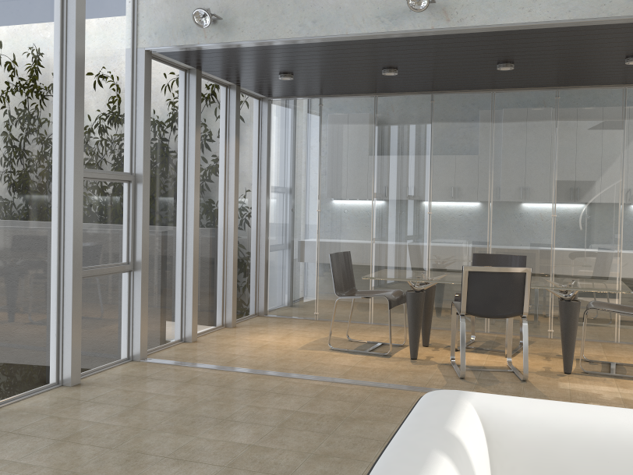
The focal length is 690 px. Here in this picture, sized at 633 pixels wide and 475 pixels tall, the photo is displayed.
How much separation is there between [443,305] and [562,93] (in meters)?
2.63

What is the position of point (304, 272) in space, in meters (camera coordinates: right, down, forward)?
(-0.15, 0.42, 8.39)

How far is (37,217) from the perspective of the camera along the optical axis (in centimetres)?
487

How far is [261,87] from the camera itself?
304 inches

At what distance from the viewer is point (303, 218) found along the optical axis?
8.37 metres

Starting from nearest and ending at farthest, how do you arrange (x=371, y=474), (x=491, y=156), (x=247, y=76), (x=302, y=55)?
(x=371, y=474) < (x=302, y=55) < (x=247, y=76) < (x=491, y=156)

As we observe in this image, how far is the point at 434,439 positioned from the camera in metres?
2.00

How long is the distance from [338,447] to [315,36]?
311cm

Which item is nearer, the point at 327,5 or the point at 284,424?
the point at 284,424

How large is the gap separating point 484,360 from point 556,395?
3.78 feet

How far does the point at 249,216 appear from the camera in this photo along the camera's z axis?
329 inches

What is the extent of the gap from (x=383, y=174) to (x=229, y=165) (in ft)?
5.88

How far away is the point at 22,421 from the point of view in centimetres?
429

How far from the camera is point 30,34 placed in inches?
186

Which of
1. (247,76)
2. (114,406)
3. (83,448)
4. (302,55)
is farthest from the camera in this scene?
(247,76)

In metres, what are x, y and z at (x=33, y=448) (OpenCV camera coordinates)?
(-1.57, 1.17, 3.84)

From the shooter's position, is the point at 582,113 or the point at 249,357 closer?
the point at 249,357

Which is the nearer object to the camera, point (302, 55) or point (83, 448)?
point (83, 448)

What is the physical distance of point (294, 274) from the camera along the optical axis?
8445 mm

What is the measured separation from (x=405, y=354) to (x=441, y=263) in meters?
1.66

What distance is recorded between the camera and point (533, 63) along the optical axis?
6207 mm

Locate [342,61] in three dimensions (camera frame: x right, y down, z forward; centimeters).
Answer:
(24, -160, 625)

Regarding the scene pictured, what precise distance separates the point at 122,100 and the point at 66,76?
76 cm
